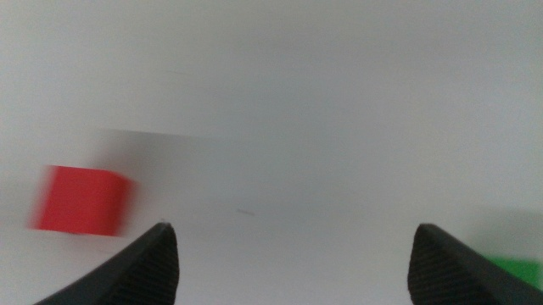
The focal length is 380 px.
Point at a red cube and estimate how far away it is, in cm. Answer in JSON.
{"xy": [81, 207], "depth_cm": 28.4}
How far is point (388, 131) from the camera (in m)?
0.366
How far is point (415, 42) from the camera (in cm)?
39.0
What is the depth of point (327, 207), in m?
0.349
